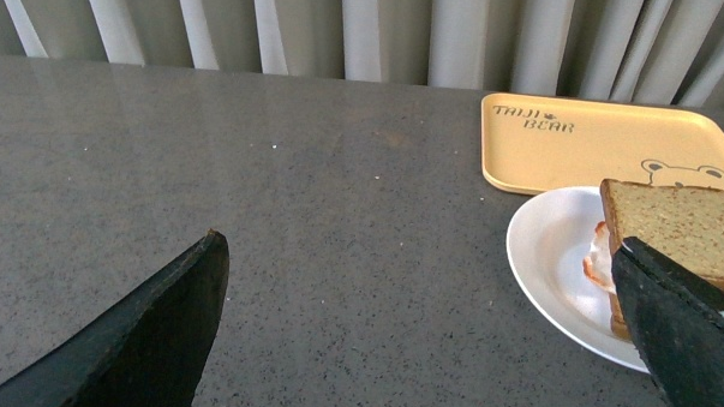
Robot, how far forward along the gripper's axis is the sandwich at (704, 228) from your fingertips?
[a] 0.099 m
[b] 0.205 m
[b]
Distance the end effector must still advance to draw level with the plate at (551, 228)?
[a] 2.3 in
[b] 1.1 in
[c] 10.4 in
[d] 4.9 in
[c]
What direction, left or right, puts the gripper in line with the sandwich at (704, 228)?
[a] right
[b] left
[a]
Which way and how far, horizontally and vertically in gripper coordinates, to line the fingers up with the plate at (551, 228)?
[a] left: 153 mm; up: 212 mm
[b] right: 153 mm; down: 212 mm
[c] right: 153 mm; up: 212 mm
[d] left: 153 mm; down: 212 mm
[b]
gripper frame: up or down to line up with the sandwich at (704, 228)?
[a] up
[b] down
[b]
